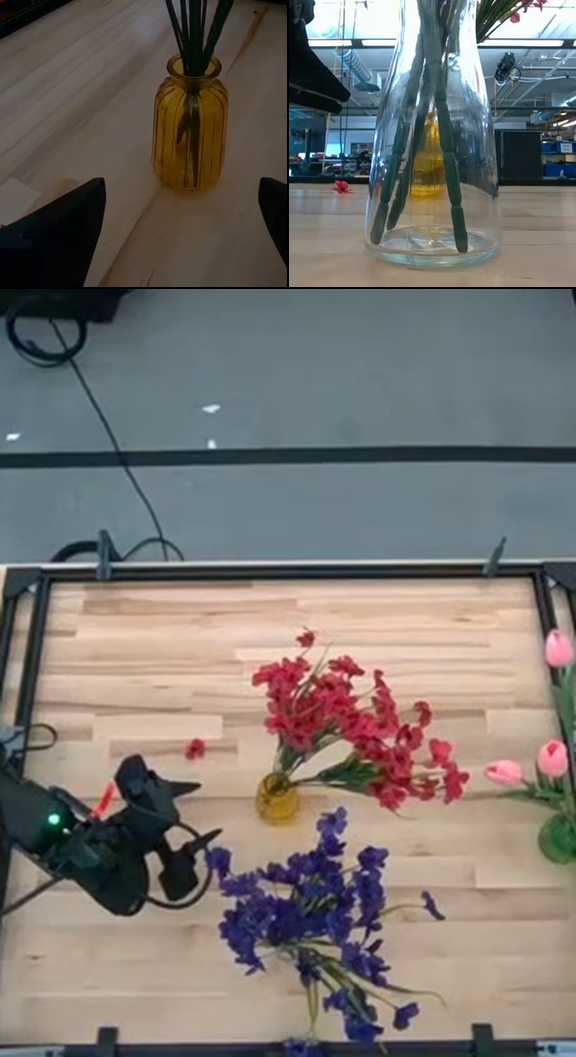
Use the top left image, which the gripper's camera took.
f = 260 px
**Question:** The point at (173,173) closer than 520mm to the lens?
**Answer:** Yep

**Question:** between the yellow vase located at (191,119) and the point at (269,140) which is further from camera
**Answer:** The point at (269,140)

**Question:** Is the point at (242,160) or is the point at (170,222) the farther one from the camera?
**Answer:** The point at (242,160)

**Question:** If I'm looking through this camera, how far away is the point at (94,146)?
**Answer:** 282mm

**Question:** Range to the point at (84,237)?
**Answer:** 86mm

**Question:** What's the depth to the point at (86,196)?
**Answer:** 86mm

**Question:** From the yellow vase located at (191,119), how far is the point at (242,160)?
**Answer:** 97mm

